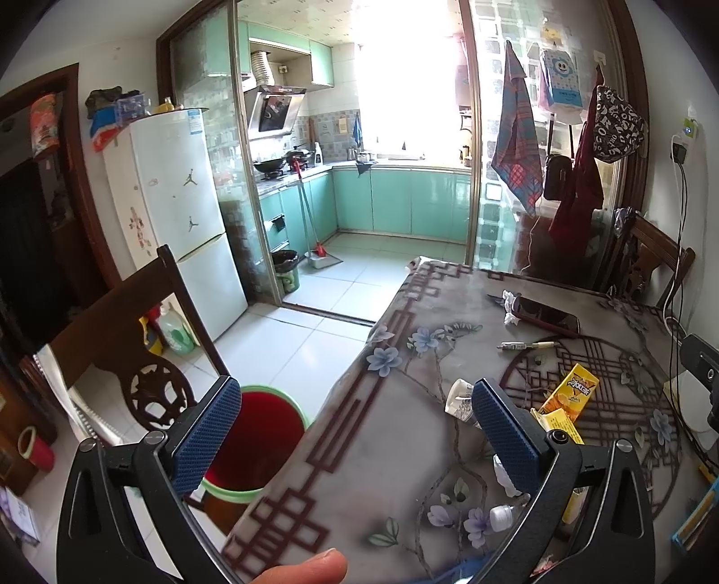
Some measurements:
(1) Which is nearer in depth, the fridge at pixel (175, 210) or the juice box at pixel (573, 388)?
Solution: the juice box
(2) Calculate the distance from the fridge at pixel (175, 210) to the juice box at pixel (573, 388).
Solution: 1.70 metres
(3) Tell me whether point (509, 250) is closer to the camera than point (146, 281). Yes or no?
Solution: no
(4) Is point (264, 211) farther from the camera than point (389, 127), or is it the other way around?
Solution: point (389, 127)
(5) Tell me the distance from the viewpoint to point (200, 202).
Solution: 1.36 metres
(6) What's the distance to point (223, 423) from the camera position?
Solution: 0.09 metres
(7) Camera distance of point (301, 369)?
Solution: 1.42 metres
